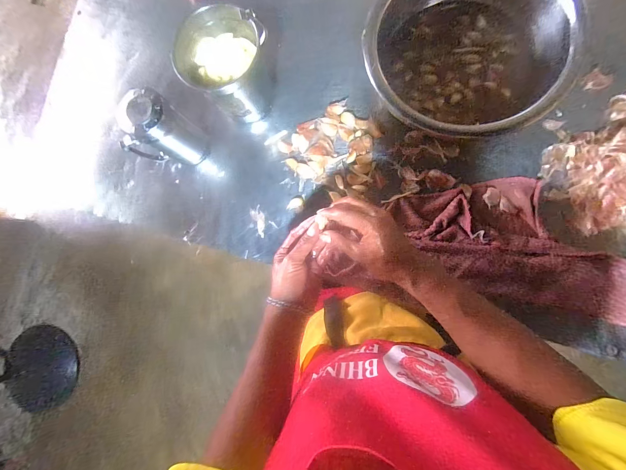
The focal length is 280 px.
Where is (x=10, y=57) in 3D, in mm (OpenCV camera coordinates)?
(-1702, -1000, 1600)

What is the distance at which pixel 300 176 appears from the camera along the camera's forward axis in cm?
52.4

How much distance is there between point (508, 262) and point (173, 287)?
1368 mm

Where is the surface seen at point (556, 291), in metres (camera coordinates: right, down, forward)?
(0.381, 0.088, 0.445)

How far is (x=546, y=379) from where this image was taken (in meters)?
0.305

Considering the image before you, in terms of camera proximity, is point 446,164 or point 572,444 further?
point 446,164

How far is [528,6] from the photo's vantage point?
41.7 cm

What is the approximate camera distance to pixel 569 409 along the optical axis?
267 millimetres

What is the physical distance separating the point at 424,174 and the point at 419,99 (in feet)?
0.404

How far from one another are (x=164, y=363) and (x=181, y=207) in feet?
3.728

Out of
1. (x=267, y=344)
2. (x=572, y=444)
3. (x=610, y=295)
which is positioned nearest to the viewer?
(x=572, y=444)

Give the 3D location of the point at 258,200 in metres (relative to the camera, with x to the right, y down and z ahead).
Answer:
(-0.101, -0.064, 0.534)

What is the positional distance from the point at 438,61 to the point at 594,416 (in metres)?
0.510

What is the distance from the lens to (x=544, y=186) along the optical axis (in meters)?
0.459

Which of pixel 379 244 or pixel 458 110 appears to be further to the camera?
pixel 458 110

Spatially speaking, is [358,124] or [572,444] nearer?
[572,444]

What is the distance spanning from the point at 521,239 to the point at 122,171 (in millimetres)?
746

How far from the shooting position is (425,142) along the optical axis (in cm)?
48.9

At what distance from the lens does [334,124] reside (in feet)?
1.666

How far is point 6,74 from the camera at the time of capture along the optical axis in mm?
1595

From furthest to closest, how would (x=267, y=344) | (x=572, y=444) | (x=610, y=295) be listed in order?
(x=610, y=295), (x=267, y=344), (x=572, y=444)

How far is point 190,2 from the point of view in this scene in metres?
0.583

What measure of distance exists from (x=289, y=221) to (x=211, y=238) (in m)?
0.153
